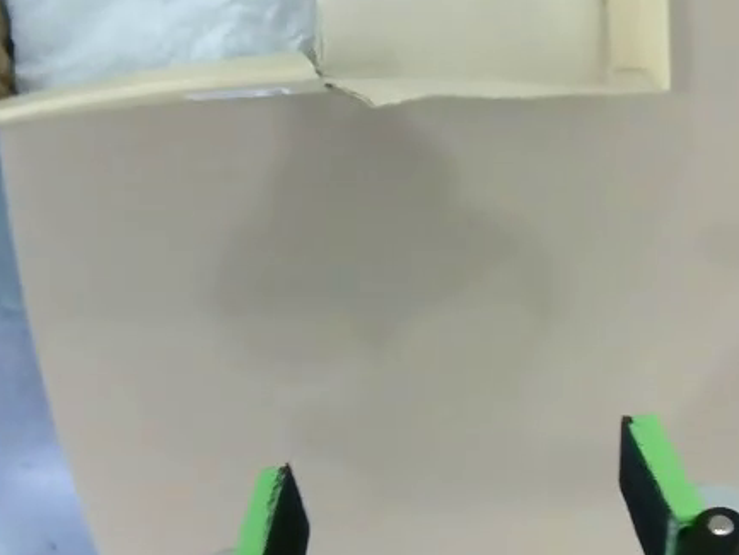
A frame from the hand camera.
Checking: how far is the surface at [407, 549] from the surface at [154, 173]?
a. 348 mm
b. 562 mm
a
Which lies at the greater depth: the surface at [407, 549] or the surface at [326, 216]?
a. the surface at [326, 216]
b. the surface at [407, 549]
b
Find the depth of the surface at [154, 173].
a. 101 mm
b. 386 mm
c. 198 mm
b
